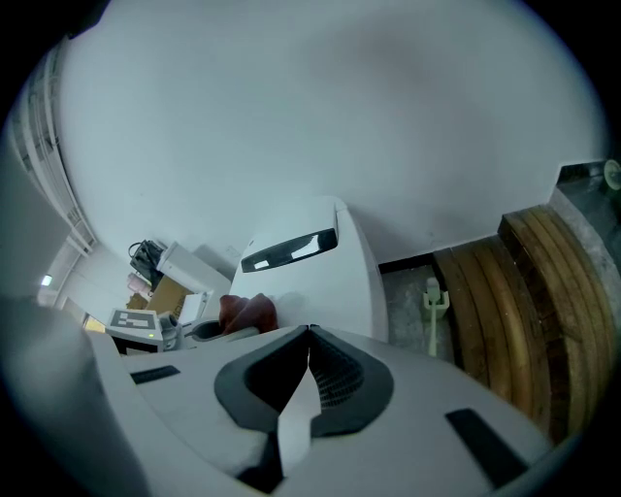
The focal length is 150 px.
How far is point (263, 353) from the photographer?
66mm

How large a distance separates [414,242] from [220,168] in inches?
29.55

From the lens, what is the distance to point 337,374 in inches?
2.77

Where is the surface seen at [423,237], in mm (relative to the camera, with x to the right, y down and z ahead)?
(426, -53, 486)

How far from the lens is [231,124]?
0.296m

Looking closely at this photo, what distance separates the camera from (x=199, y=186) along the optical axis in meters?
0.455

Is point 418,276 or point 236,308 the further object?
point 418,276

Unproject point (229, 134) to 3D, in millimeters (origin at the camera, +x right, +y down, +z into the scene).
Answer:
(-235, -330, 316)

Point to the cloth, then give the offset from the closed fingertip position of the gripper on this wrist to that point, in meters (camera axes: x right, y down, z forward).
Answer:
(248, 312), offset (-0.083, 0.033, 0.083)

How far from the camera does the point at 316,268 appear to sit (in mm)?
276

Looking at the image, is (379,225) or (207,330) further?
(379,225)

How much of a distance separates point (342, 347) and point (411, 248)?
606 millimetres

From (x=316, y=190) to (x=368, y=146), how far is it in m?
0.191

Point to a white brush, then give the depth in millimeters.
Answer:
(434, 310), 386 millimeters

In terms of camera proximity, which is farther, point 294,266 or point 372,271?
point 294,266

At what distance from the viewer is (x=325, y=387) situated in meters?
0.079

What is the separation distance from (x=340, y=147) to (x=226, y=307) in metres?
0.420

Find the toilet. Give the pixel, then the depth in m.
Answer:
(324, 277), 0.258 m

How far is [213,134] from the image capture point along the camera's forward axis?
0.314 metres

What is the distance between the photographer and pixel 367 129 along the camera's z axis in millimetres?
280
